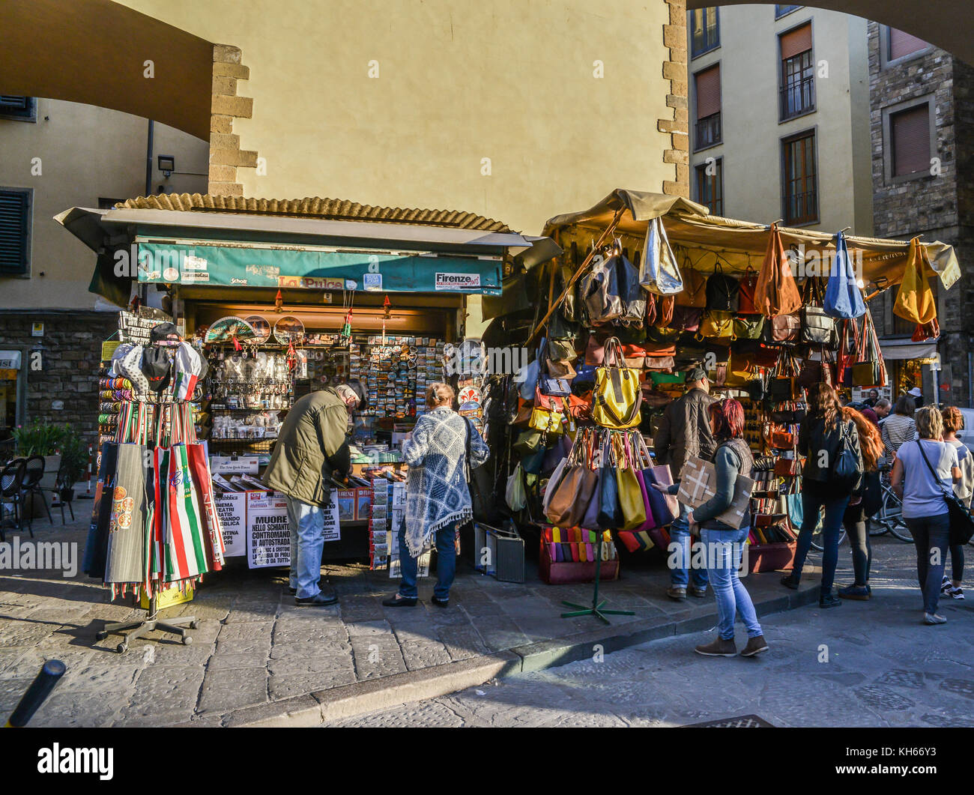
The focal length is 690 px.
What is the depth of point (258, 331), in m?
7.406
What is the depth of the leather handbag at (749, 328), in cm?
769.1
